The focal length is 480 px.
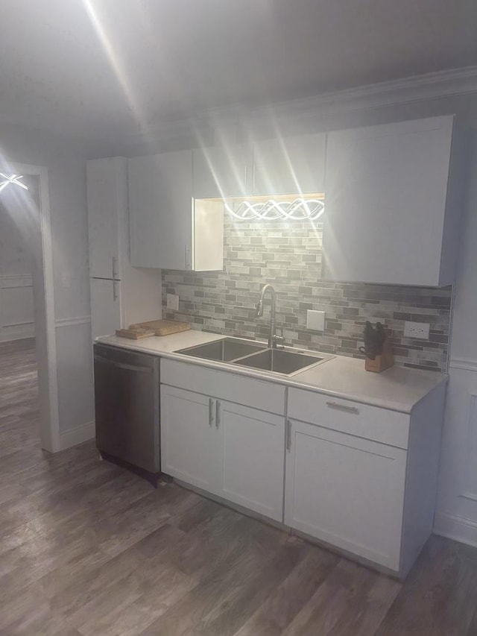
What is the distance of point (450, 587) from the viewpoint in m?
2.15

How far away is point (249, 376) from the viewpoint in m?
2.48

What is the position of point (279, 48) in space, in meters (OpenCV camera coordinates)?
(0.18, -1.15, 2.02)

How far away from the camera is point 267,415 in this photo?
2.44 metres

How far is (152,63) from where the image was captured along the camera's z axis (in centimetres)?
218

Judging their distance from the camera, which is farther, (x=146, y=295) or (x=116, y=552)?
(x=146, y=295)

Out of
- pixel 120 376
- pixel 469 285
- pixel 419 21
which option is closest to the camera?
pixel 419 21

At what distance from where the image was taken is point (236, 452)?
8.54 ft

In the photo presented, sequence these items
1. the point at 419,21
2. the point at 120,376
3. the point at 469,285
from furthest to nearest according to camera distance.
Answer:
1. the point at 120,376
2. the point at 469,285
3. the point at 419,21

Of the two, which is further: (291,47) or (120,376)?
(120,376)

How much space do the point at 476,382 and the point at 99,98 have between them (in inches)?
99.8

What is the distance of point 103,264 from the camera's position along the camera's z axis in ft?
11.1

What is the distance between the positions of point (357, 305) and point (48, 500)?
2.15m

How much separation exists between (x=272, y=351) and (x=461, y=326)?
108 centimetres

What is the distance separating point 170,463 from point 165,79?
216cm

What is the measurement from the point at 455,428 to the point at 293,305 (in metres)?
1.13

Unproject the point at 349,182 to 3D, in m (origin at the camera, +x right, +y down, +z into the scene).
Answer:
(0.54, -0.67, 2.33)

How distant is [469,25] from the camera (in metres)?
1.79

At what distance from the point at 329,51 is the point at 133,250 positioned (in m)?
1.82

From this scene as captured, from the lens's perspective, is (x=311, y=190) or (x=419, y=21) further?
(x=311, y=190)

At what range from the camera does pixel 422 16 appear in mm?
1724

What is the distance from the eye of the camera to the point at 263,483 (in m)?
2.52

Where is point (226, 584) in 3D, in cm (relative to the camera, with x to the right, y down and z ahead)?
(-6, 121, 216)
